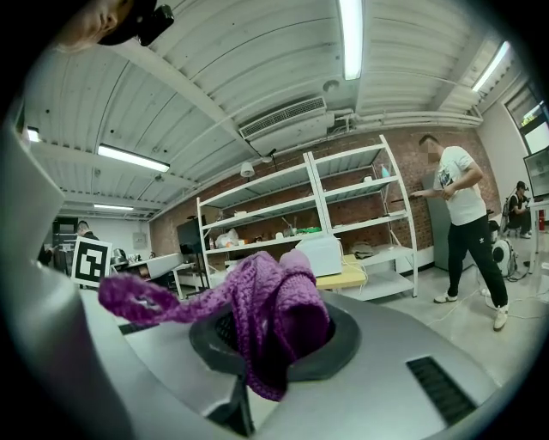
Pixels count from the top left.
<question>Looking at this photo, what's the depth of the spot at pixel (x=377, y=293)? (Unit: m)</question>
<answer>1.243 m.</answer>
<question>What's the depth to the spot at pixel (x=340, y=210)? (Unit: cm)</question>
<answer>194.4 cm.</answer>
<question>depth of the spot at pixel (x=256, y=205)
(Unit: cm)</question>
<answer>245.9 cm.</answer>
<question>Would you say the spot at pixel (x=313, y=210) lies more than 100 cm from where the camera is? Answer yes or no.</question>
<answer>Yes.</answer>
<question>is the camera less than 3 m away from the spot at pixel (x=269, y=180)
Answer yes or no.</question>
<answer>Yes.</answer>
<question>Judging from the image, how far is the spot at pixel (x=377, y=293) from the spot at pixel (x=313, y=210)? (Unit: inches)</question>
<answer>59.3 in.</answer>
